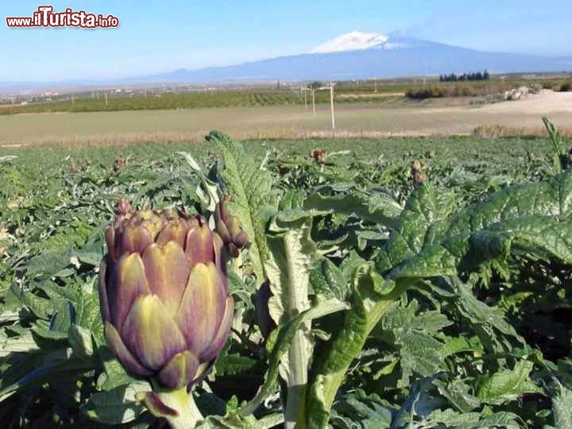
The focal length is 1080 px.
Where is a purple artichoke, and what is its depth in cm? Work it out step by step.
Position in the image: (164, 295)
Edges: (152, 210), (177, 387)
Span in pixels = √((177 − 152)² + (387 − 210)²) = 179 px
Physical span ≈ 12.2 cm
Depth = focal length × physical span / span in pixels = 1080 × 12.2 / 179 = 73.6 cm
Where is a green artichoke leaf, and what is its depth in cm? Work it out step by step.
Position in the image: (346, 341)
Edges: (307, 425), (380, 276)
Span in pixels = √((380 − 307)² + (425 − 276)²) = 166 px
Physical span ≈ 12.3 cm
Depth = focal length × physical span / span in pixels = 1080 × 12.3 / 166 = 80.0 cm
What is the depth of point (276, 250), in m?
0.795
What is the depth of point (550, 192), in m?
0.784
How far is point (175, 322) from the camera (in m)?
0.737
